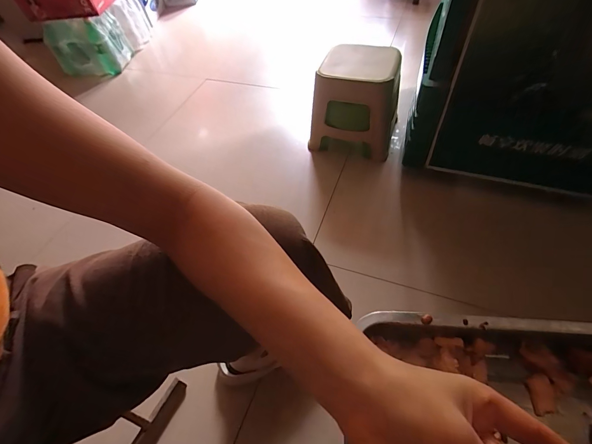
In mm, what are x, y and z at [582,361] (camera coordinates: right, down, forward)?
(270, 132, 291)

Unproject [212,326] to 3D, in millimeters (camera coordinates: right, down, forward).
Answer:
(-110, 138, 407)

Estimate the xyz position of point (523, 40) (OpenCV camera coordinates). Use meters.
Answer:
(0.462, -0.368, 0.627)

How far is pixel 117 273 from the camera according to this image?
0.35m

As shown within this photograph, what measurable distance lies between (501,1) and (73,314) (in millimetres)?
864

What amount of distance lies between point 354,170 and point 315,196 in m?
0.20

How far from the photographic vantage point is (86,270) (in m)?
0.37

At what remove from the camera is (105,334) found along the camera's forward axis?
0.36m

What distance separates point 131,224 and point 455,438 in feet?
0.92

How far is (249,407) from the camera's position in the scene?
2.263 ft

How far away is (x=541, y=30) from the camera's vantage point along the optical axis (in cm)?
59.6

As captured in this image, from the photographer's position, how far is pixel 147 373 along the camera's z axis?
15.96 inches

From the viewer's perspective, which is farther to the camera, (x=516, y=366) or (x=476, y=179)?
(x=476, y=179)

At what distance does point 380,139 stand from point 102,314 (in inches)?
35.93

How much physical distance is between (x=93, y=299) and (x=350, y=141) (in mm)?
900

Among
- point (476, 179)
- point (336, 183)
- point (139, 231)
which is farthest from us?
point (336, 183)

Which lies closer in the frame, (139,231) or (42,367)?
(139,231)

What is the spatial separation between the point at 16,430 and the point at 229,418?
0.45 metres

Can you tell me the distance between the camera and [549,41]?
1.976 ft

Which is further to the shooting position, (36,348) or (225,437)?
(225,437)

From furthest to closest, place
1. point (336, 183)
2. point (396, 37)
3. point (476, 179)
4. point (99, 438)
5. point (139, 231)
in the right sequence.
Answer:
point (396, 37) > point (336, 183) > point (476, 179) > point (99, 438) > point (139, 231)

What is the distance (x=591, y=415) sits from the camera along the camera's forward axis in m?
0.27

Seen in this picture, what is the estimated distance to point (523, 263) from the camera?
0.87 metres
